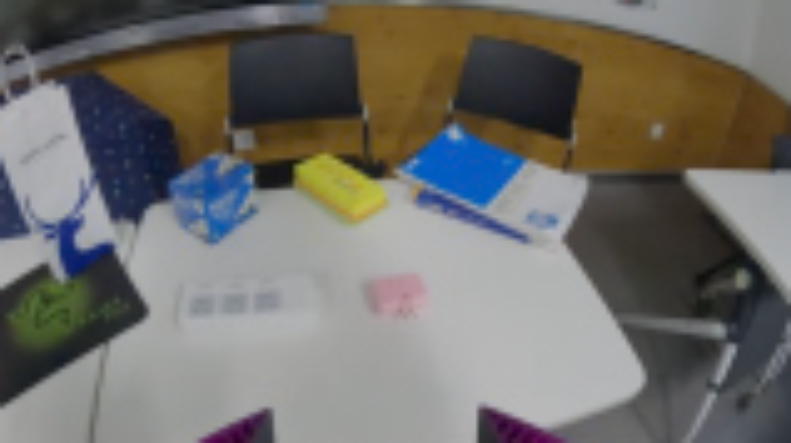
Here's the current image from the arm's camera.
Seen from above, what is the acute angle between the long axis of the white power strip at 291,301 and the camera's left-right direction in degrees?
10

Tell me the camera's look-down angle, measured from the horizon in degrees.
39

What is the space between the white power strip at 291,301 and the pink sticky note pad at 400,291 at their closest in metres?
0.069

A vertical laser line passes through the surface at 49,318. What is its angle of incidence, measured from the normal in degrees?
1

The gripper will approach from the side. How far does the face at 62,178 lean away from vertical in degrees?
4

